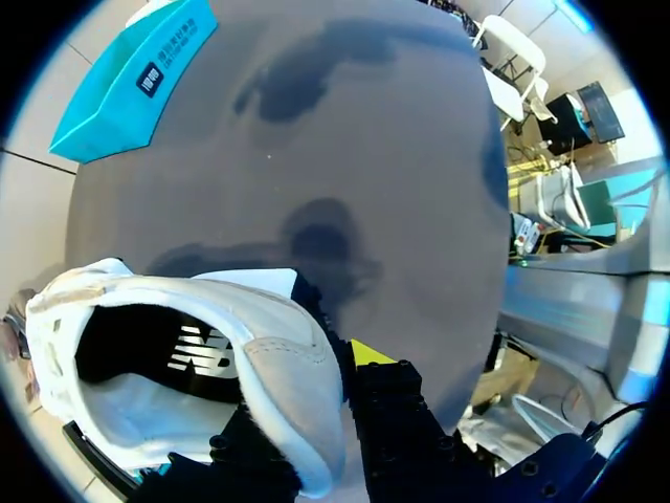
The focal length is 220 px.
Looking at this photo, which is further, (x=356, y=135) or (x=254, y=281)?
(x=356, y=135)

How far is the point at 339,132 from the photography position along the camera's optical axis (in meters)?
0.270

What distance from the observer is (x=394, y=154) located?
27.6 cm

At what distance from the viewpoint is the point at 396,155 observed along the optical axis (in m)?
0.276

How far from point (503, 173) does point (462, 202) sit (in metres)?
0.132

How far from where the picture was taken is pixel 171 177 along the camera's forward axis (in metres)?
0.253

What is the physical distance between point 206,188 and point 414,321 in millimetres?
341

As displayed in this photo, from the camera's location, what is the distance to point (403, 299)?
282 mm

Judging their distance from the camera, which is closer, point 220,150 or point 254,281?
point 254,281

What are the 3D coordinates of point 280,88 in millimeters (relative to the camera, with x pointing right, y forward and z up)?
(-81, 262, 259)

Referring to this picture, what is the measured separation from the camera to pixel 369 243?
27.7 centimetres

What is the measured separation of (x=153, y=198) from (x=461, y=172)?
0.481m

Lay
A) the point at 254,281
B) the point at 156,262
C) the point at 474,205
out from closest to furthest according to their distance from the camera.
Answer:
the point at 254,281, the point at 156,262, the point at 474,205

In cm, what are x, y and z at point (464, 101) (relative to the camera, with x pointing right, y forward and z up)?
(24.7, 28.4, 29.2)

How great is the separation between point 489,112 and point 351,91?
0.288 metres

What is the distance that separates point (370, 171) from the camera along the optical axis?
274 mm

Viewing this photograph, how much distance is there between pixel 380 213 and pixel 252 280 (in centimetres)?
20.2

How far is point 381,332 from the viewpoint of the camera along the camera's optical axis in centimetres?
28.1

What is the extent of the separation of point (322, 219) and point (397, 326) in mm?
173

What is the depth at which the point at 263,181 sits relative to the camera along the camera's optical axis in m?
0.265

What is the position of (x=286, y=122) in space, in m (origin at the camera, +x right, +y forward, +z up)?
(-0.065, 0.265, 0.188)

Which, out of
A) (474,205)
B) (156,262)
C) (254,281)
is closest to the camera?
(254,281)
